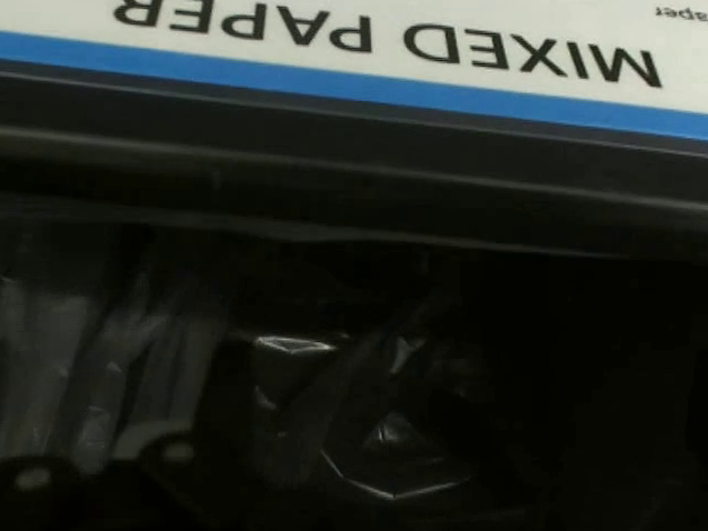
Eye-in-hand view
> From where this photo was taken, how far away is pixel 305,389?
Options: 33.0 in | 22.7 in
22.7 in
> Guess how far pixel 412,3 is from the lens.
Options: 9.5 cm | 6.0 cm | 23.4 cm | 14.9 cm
23.4 cm
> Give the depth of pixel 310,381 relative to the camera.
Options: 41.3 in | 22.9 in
22.9 in
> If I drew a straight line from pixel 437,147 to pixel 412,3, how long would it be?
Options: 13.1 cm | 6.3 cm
6.3 cm
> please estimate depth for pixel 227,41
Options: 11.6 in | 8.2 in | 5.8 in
8.2 in
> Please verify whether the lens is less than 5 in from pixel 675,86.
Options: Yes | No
No
